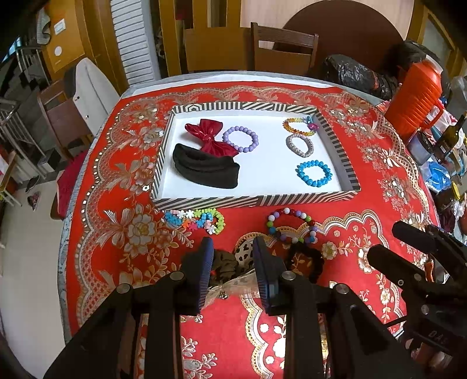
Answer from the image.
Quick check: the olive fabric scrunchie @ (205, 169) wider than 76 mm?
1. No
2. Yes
1
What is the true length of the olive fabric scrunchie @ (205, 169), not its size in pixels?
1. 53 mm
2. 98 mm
2
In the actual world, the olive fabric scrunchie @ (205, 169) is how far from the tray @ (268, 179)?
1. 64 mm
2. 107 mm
2
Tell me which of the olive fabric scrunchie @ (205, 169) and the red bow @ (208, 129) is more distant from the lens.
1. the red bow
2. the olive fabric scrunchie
1
